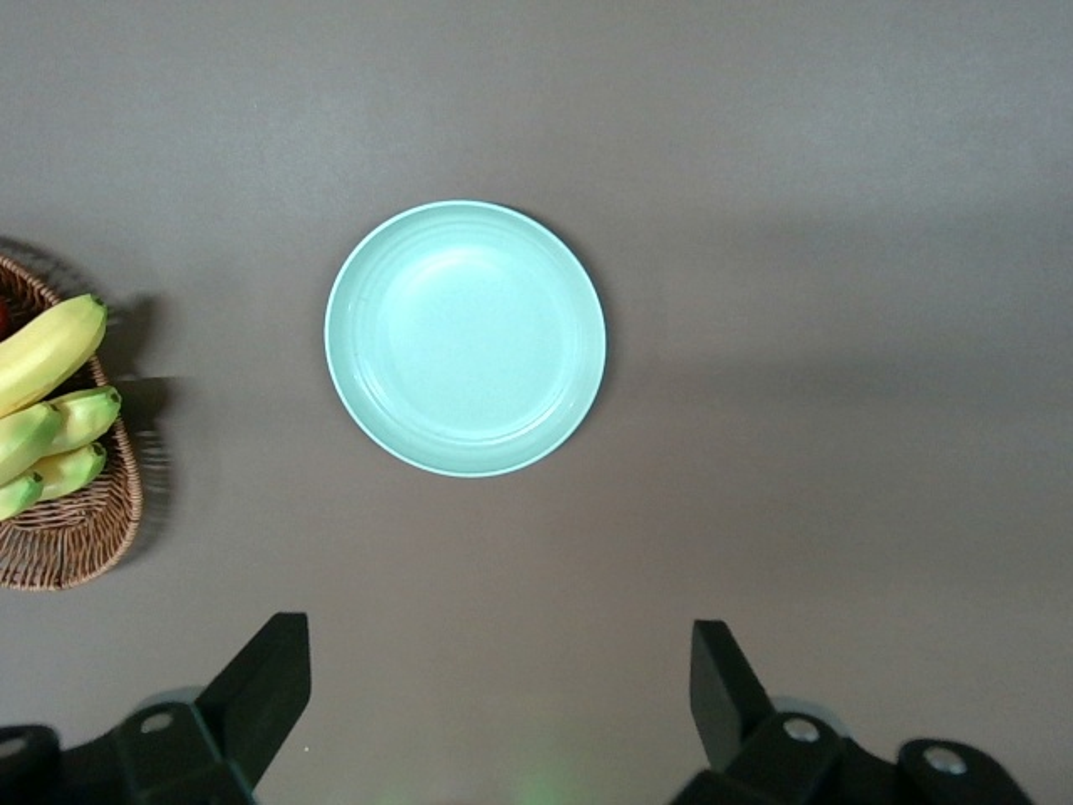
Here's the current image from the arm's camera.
[request] Hey, how wide's the mint-green plate?
(A) 10.4 cm
(B) 19.8 cm
[reply] B
[request] Quick one: depth of the mint-green plate?
(A) 298.6 cm
(B) 48.0 cm
(C) 162.3 cm
(D) 88.2 cm
[reply] B
